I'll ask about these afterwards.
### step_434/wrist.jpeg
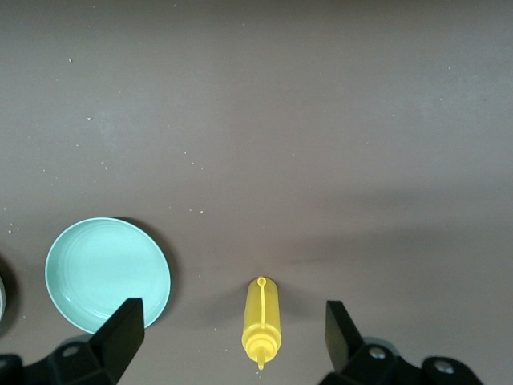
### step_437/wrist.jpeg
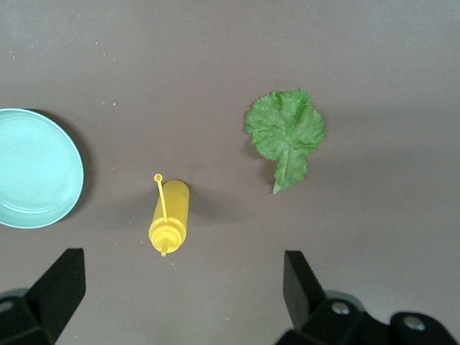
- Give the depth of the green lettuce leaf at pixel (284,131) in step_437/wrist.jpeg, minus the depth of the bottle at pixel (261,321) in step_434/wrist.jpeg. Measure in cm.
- 15.6 centimeters
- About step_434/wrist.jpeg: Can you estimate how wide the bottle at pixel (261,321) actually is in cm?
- 4.8 centimeters
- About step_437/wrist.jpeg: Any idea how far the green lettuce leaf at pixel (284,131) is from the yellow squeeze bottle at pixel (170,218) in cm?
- 22.6 centimeters
